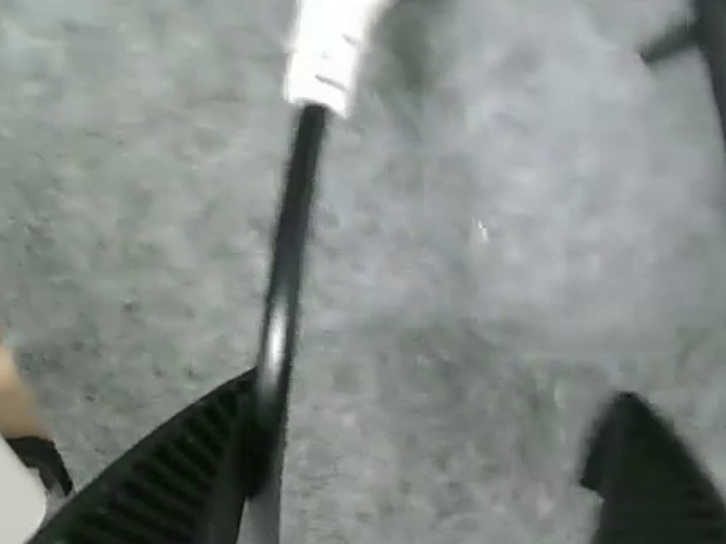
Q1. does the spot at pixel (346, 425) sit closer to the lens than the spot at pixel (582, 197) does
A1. No

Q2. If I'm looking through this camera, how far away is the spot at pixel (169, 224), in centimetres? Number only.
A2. 15.2

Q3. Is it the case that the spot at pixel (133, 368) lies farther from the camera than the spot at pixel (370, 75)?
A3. Yes

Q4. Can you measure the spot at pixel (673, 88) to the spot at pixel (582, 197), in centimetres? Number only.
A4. 2.6

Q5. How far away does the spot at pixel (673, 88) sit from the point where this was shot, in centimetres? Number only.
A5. 13.5

